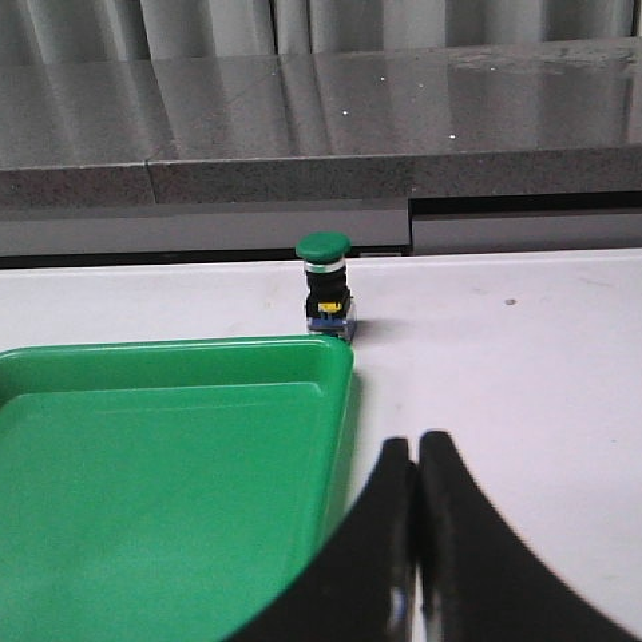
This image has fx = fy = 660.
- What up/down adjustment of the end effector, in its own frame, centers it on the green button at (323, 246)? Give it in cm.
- The gripper's vertical error to the green button at (323, 246), expressed in its own frame, is 4.9 centimeters down.
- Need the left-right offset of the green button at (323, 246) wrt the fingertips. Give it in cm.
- The off-center distance of the green button at (323, 246) from the gripper centerline is 6.6 centimeters left.
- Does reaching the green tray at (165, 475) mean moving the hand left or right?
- Relative to the end effector, the green tray at (165, 475) falls on the left.
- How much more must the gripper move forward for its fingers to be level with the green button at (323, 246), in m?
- The approach depth from the fingertips to the green button at (323, 246) is about 0.337 meters.
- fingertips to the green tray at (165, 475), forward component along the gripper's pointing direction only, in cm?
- Measured along the approach axis, the fingertips are short of the green tray at (165, 475) by 21.5 centimeters.
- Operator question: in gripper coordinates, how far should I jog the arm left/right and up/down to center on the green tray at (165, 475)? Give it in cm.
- The sideways and vertical offset from the gripper's axis to the green tray at (165, 475) is 14.3 centimeters left and 14.8 centimeters down.
